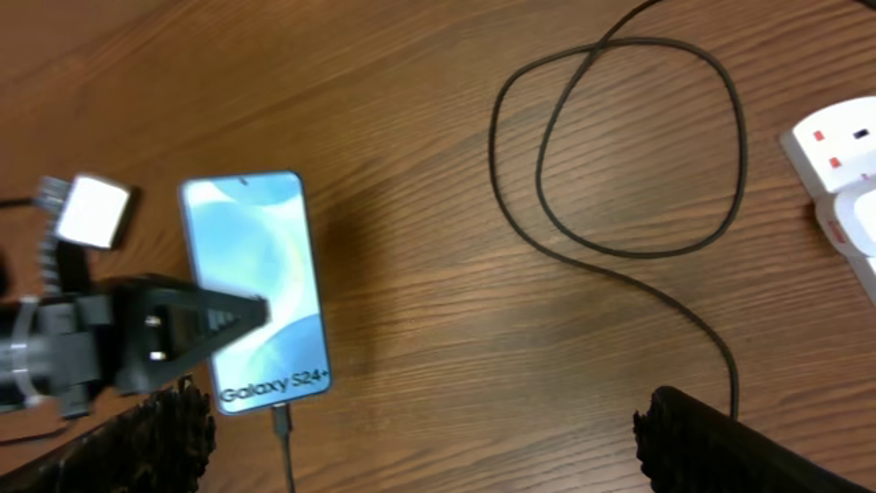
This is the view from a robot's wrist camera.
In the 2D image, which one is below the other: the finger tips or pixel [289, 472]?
Pixel [289, 472] appears below the finger tips in the 2D image.
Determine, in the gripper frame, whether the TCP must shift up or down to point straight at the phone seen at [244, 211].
To aim directly at the phone seen at [244, 211], the end effector must shift, in its own frame, down.
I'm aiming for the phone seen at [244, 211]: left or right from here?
That's left.
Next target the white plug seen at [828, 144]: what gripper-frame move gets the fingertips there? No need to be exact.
0.28 m right, 0.00 m up and 0.25 m forward, relative to the hand.
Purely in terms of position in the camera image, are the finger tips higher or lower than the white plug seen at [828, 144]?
The finger tips are lower in the camera image.
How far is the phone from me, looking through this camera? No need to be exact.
Around 0.29 m.
